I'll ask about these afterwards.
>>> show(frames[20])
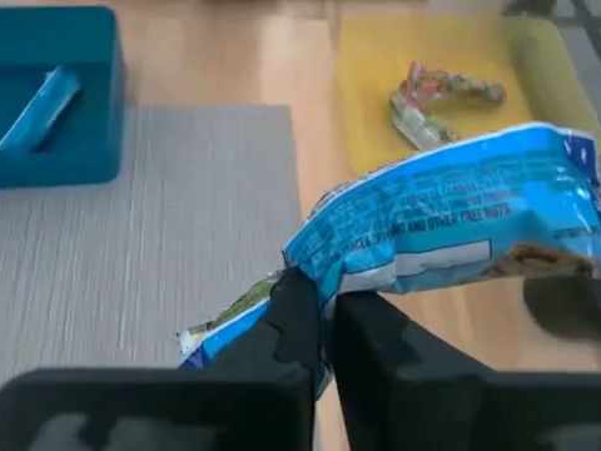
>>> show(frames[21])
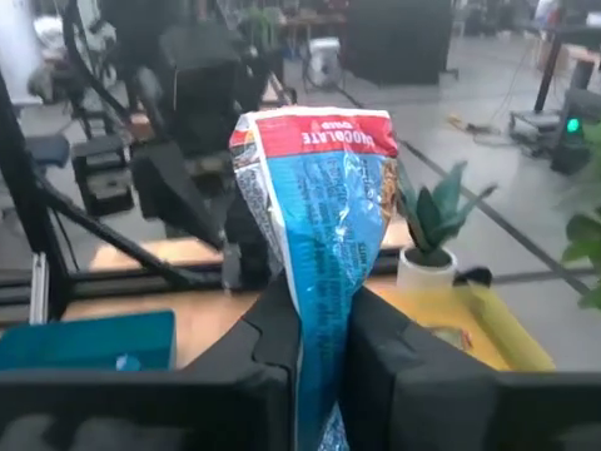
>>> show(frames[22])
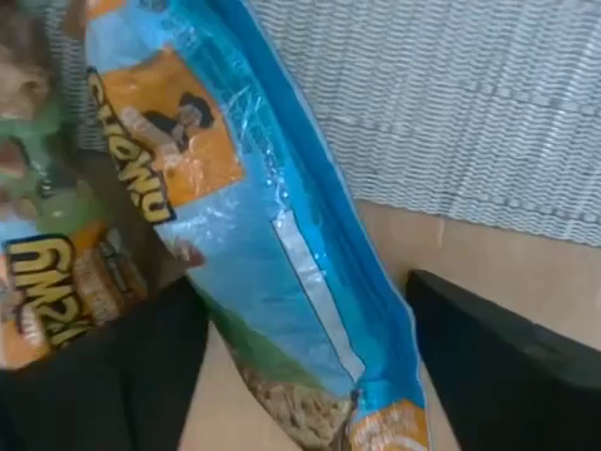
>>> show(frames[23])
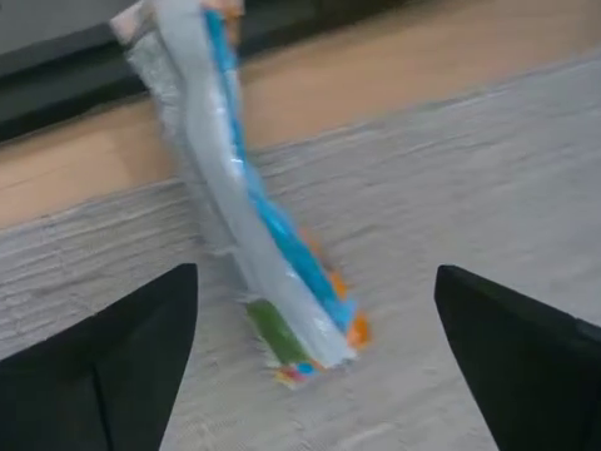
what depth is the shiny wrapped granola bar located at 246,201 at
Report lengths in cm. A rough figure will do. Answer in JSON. {"estimate_cm": 11}
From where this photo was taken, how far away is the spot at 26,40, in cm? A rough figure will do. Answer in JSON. {"estimate_cm": 12}
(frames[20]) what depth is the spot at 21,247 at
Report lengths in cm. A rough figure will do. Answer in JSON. {"estimate_cm": 36}
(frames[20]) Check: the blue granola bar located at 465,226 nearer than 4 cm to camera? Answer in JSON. {"estimate": false}
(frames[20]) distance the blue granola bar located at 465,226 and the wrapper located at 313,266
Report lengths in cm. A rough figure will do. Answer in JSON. {"estimate_cm": 3}
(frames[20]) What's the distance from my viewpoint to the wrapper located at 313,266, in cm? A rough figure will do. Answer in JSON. {"estimate_cm": 10}
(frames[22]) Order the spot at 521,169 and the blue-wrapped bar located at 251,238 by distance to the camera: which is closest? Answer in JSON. {"estimate": "blue-wrapped bar located at 251,238"}
